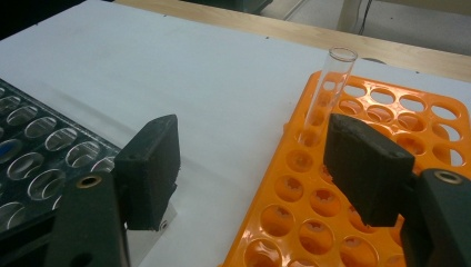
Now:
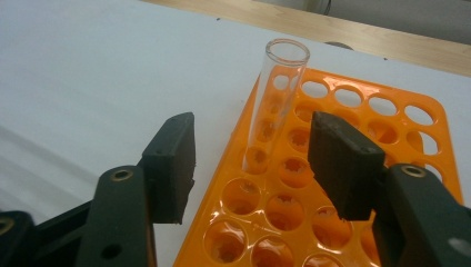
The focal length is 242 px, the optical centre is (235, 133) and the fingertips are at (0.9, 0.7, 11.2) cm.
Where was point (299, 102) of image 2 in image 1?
[342, 100]
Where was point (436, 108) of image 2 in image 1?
[459, 107]
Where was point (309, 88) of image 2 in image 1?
[349, 90]
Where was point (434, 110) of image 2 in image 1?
[458, 108]
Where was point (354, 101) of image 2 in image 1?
[388, 100]
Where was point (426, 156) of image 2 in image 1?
[449, 142]
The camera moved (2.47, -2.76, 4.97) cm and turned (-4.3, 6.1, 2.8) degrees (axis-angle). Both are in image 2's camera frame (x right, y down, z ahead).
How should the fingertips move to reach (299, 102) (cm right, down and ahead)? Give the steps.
Same point in image 1: (342, 100)
Lens distortion: small
With the camera's turn undone = (342, 100) rotated by (4.3, -6.1, -2.8) degrees = (312, 78)
Parallax in y = 78 - 102 = -24 px
Pixels from centre = 78 - 133 = -55 px
Depth = (focal length * move down - pixels from centre * move ahead) / parallax = (242 * (-2.76) - (-55) * 4.97) / (-24) = (-667.92 - (-273.35)) / (-24) = -394.57 / (-24) = 16.4 cm
Right of the camera = (x - centre x) * depth / focal length = (299 - 235) * 16.4 / 242 = 4.3 cm
Down from the camera = (y - centre y) * depth / focal length = (102 - 133) * 16.4 / 242 = -2.1 cm
From the fingertips = (right, down, depth) - fingertips = (4.3, -2.1, 16.4) - (0.9, 0.7, 11.2) = (3.4, -2.8, 5.2) cm
Between the fingers? no
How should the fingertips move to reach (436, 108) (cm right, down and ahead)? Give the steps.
Same point in image 1: (459, 107)
Lens distortion: small
With the camera's turn undone = (459, 107) rotated by (4.3, -6.1, -2.8) degrees = (416, 82)
Parallax in y = 82 - 108 = -26 px
Pixels from centre = 82 - 133 = -51 px
Depth = (focal length * move down - pixels from centre * move ahead) / parallax = (242 * (-2.76) - (-51) * 4.97) / (-26) = (-667.92 - (-253.47)) / (-26) = -414.45 / (-26) = 15.9 cm
Right of the camera = (x - centre x) * depth / focal length = (436 - 235) * 15.9 / 242 = 13.2 cm
Down from the camera = (y - centre y) * depth / focal length = (108 - 133) * 15.9 / 242 = -1.6 cm
From the fingertips = (right, down, depth) - fingertips = (13.2, -1.6, 15.9) - (0.9, 0.7, 11.2) = (12.3, -2.3, 4.7) cm
Between the fingers? no
